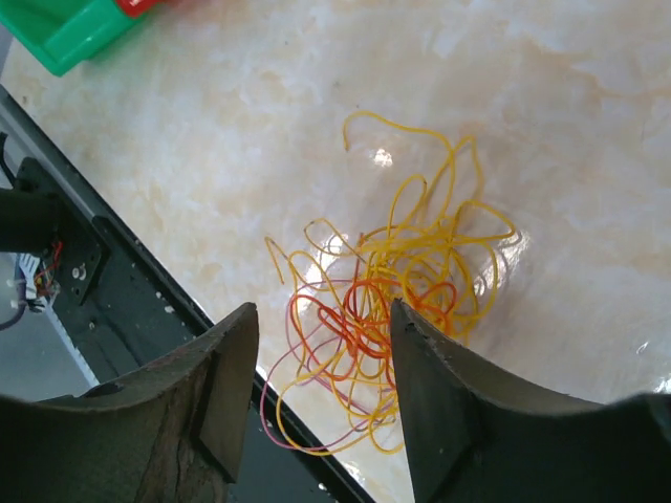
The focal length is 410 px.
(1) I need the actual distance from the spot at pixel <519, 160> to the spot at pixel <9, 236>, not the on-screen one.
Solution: approx. 17.2 in
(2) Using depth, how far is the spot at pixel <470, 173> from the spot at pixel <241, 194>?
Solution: approx. 6.6 in
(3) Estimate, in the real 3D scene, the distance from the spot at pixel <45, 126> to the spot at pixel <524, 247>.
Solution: approx. 20.5 in
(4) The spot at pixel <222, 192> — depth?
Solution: approx. 12.5 in
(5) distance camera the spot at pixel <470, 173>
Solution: approx. 8.8 in
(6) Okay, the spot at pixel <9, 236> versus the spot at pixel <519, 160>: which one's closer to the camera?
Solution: the spot at pixel <519, 160>
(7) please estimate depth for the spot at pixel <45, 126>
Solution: approx. 18.3 in
